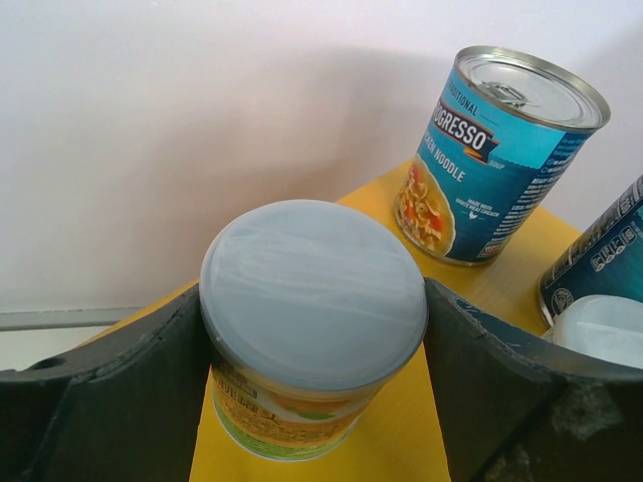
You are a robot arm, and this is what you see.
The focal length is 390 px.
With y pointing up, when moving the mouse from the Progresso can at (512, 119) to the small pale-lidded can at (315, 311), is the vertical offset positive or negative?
Negative
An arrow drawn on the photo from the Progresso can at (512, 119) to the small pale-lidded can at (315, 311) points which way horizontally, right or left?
Left
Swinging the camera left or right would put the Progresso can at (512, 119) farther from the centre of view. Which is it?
Left
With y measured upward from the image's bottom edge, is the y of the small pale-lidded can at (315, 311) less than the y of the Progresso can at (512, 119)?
Yes
